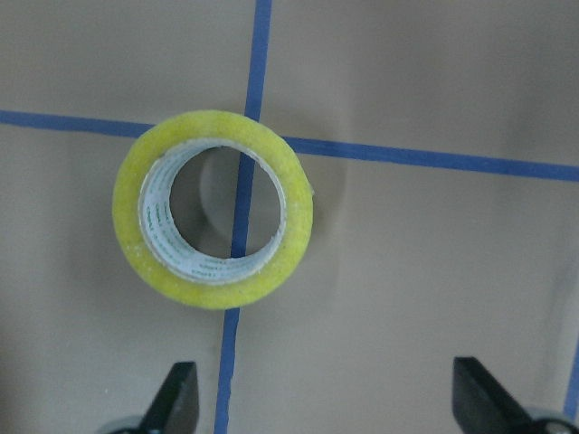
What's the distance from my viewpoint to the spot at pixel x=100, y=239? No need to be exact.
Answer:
282 millimetres.
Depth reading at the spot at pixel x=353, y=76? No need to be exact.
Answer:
263 millimetres.
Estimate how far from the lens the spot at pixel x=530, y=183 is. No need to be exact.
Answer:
269 millimetres.
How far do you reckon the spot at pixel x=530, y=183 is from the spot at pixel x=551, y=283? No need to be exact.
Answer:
68 millimetres.
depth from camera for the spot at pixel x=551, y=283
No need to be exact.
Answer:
277 millimetres.
